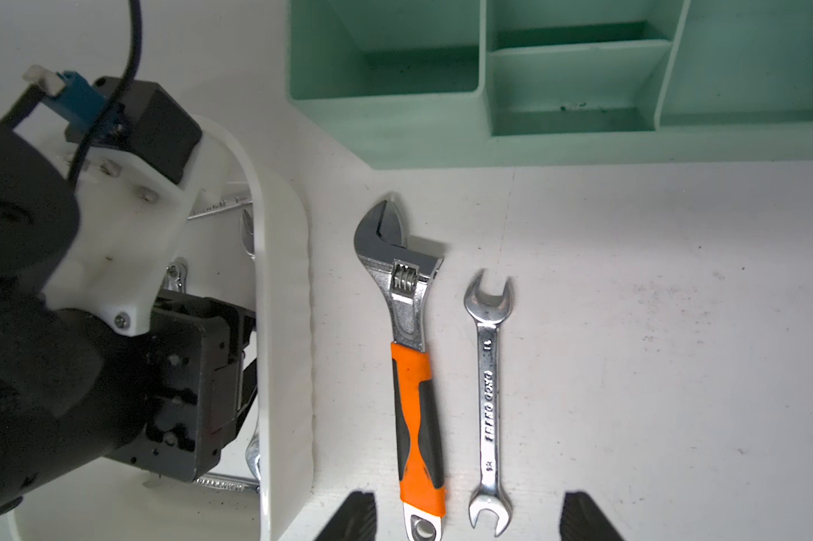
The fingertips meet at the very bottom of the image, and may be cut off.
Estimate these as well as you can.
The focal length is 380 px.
How far to the side of the end effector does the adjustable wrench @ (402,270) lie? Answer in cm. Answer: 3.4 cm left
How far forward of the tool tip is the small silver wrench @ (489,307), along the tool axis? Answer in cm. Answer: 14.3 cm
State whether the small silver wrench @ (489,307) appears left or right of the gripper. Answer: Right
In the direction the gripper is pointing, how far off is the adjustable wrench @ (402,270)? Answer in cm. Answer: 15.0 cm
